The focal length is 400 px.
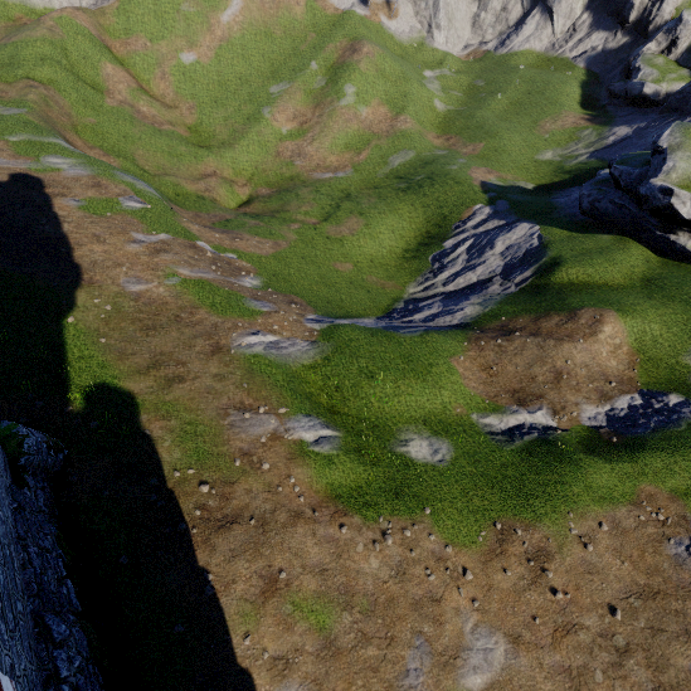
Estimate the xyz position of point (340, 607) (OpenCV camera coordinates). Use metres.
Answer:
(-0.16, 8.34, 12.41)

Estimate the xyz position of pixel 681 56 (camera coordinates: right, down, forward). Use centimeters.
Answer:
(4187, -3590, 5121)

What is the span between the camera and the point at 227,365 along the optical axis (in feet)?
65.4

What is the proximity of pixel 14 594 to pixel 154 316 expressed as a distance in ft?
52.0

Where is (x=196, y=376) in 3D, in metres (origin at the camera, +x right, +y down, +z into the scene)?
(-6.94, 1.52, 18.92)

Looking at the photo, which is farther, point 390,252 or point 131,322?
point 390,252

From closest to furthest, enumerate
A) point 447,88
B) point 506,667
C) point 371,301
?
point 506,667 → point 371,301 → point 447,88

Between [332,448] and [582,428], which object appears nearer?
[332,448]

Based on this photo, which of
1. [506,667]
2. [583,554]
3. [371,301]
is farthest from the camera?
[371,301]

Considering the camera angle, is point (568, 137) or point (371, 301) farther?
point (568, 137)

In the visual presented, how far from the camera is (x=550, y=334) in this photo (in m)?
24.7

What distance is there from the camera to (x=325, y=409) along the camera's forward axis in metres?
20.0

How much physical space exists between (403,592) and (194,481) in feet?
27.3

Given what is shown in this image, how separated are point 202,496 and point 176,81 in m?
55.0

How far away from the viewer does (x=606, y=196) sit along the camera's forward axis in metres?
33.1

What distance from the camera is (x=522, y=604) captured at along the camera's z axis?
1355cm

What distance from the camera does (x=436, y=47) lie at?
64830 millimetres

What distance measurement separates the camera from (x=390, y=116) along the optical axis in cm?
5372

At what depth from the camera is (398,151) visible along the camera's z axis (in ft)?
165

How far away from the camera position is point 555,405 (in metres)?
21.2

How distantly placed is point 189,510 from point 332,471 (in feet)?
17.9

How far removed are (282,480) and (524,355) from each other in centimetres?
1615

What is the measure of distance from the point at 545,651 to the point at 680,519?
8.15m
